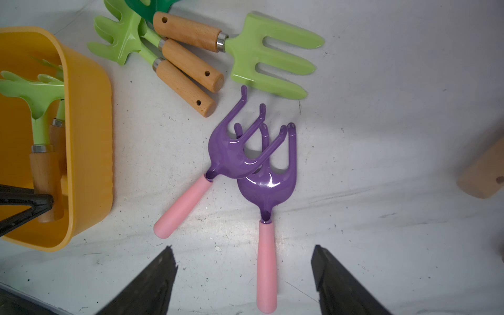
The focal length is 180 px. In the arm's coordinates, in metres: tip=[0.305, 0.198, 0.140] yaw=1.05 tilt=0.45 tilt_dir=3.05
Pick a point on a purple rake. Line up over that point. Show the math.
Purple rake: pixel (267, 185)
Where the gripper would land: (265, 198)
Offset right in the picture ≈ 0.001 m
Offset up in the picture ≈ 0.014 m
Picture right, in the arm's axes = (cos(yaw), sin(yaw)) = (cos(1.05), sin(1.05)) = (0.498, 0.867)
Picture up, in the arm's axes = (-sin(yaw), cos(yaw)) = (-0.867, 0.498)
Move = offset right × picture right + offset up × picture up = 0.001 × (0.498, 0.867) + 0.014 × (-0.867, 0.498) = (-0.012, 0.008) m
New position = tip + move = (0.305, 0.198) + (-0.012, 0.008) = (0.293, 0.206) m
Length of the move = √((-0.012)² + 0.008²) = 0.014 m
Lined up before the move (within 0.02 m)? 0.014 < 0.02, so yes
